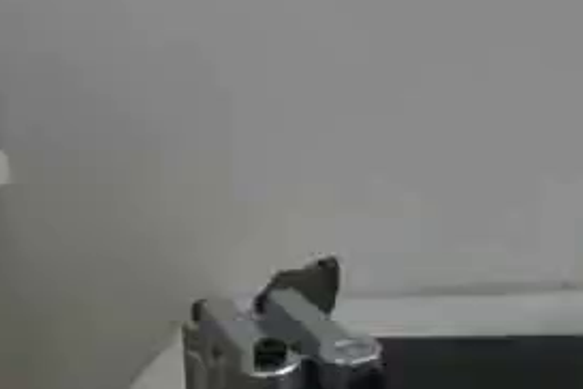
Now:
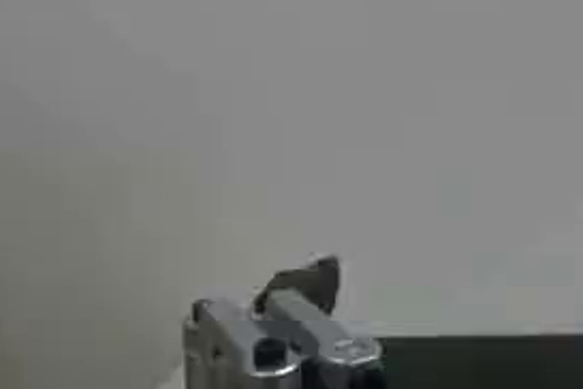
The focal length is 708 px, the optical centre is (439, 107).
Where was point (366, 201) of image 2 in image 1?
[378, 154]
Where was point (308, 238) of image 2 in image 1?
[321, 189]
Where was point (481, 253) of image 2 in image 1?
[489, 206]
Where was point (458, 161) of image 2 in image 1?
[468, 116]
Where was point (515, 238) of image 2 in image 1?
[523, 192]
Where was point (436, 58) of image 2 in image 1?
[449, 15]
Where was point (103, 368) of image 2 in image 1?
[123, 310]
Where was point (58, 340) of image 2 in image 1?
[80, 283]
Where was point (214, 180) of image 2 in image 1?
[230, 131]
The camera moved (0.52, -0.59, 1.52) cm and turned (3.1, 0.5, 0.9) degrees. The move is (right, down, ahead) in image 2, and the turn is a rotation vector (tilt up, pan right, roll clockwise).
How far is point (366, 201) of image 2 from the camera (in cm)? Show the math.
Match in image 1: (378, 154)
Lens distortion: small
With the camera's turn undone = (378, 154) rotated by (-3.1, -0.5, -0.9) degrees = (372, 194)
Parallax in y = 194 - 201 = -7 px, too small to triangulate
Depth ~ 69.4 cm
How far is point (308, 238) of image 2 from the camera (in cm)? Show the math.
Match in image 1: (321, 189)
Lens distortion: small
With the camera's turn undone = (321, 189) rotated by (-3.1, -0.5, -0.9) degrees = (315, 230)
Parallax in y = 230 - 238 = -8 px, too small to triangulate
Depth ~ 70.2 cm
